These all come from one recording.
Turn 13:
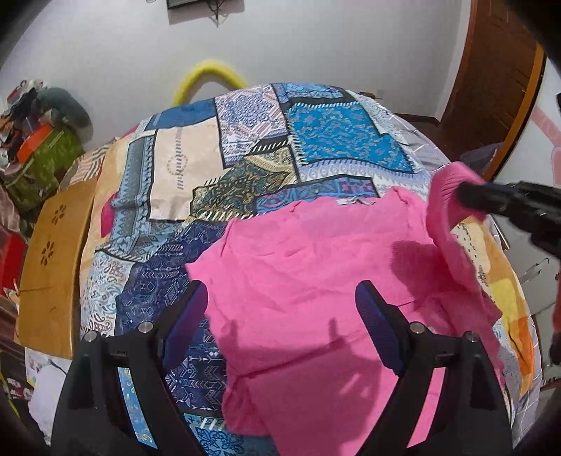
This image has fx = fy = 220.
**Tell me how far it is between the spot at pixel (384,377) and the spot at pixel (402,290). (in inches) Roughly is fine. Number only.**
4

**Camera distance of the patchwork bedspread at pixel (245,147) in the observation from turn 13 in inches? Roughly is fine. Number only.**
18

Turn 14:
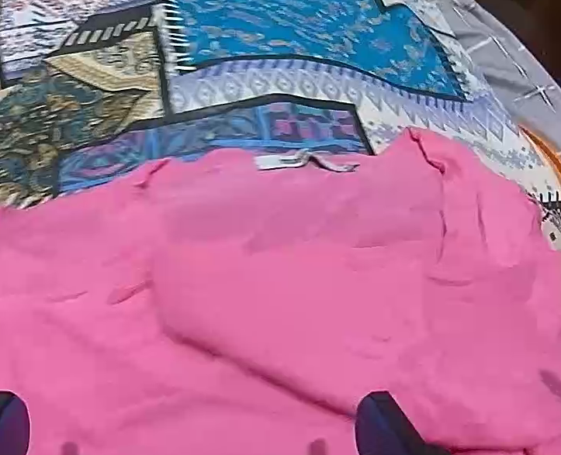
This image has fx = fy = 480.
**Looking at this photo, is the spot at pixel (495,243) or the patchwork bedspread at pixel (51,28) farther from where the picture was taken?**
patchwork bedspread at pixel (51,28)

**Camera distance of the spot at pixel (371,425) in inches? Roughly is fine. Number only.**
4

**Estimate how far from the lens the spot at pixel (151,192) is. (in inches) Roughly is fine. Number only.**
9

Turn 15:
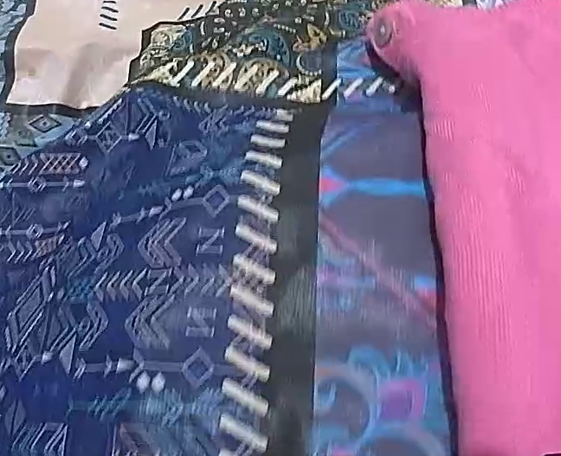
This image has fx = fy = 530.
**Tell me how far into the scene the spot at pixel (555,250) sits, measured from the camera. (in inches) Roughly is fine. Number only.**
5

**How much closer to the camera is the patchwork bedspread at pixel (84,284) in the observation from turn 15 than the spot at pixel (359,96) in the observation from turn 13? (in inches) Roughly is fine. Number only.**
16

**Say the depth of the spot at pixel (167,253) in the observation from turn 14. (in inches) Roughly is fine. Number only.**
8

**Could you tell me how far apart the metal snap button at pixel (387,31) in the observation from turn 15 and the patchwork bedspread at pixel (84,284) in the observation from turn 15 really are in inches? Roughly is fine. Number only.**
7

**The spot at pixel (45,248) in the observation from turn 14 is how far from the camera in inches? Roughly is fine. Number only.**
8

